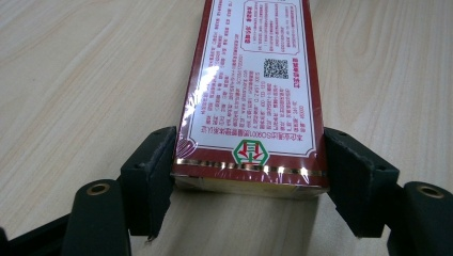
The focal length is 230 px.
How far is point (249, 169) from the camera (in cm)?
7.7
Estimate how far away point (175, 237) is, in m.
0.098
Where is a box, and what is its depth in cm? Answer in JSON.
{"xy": [250, 152], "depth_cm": 8.0}
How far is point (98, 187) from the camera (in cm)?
6.5
